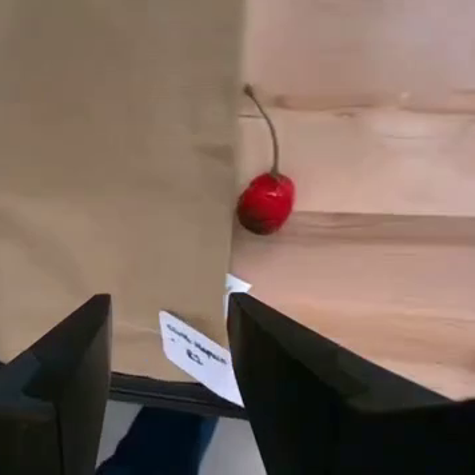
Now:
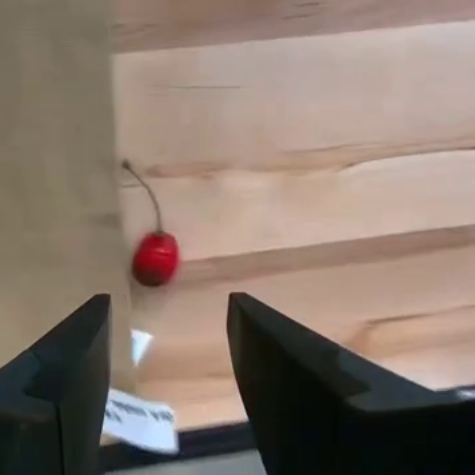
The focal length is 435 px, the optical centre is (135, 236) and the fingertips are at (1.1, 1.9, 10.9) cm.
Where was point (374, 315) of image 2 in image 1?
out of view
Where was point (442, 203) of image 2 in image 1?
out of view
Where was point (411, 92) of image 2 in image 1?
out of view
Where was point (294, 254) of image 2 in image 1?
[447, 224]
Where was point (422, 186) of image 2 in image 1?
out of view
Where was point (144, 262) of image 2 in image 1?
[251, 204]
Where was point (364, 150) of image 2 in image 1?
out of view
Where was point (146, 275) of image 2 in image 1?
[249, 219]
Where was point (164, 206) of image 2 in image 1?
[285, 145]
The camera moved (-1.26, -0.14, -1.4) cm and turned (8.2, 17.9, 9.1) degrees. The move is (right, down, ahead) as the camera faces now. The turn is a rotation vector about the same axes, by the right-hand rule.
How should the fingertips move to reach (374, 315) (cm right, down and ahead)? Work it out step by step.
In image 1: out of view, so can't triangulate
Estimated depth ≈ 21.3 cm
Right of the camera = (x - centre x) × depth / focal length = (374 - 135) × 21.3 / 435 = 11.7 cm
Down from the camera = (y - centre y) × depth / focal length = (315 - 236) × 21.3 / 435 = 3.9 cm
Offset = (right, down, depth) - fingertips = (11.7, 3.9, 21.3) - (1.1, 1.9, 10.9) = (10.6, 2.0, 10.4) cm
Between the fingers? no
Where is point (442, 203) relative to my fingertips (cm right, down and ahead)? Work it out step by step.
In image 1: out of view, so can't triangulate
Estimated depth ≈ 19.9 cm
Right of the camera ≈ 14.2 cm
Down from the camera ≈ -1.5 cm
Offset = (right, down, depth) - fingertips = (14.2, -1.5, 19.9) - (1.1, 1.9, 10.9) = (13.1, -3.4, 9.0) cm
Between the fingers? no
